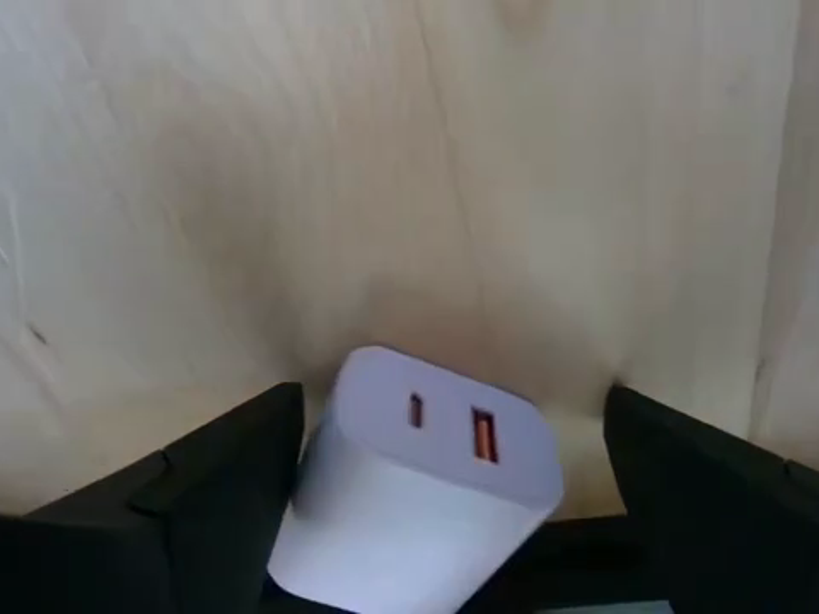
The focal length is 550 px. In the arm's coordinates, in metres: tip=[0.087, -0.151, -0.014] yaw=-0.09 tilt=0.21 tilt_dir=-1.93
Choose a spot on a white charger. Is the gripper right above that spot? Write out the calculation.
White charger: at (422, 486)
Spot straight below the gripper: (452, 408)
Gap right in the picture ≈ -0.005 m
Gap up in the picture ≈ 0.005 m, ignoring height (the point only appears below the landing spot because of the viewpoint)
Picture right, in the arm's axes = (cos(yaw), sin(yaw)) = (cos(-0.09), sin(-0.09)) = (0.996, -0.090)
Picture up, in the arm's axes = (-sin(yaw), cos(yaw)) = (0.090, 0.996)
Move = gap right × picture right + gap up × picture up = -0.005 × (0.996, -0.090) + 0.005 × (0.090, 0.996) = (-0.005, 0.005) m
Goal = tip + move = (0.087, -0.151) + (-0.005, 0.005) = (0.082, -0.146) m
Distance to move = √((-0.005)² + 0.005²) = 0.007 m
Lined up (within 0.02 m)? 0.007 < 0.02, so yes
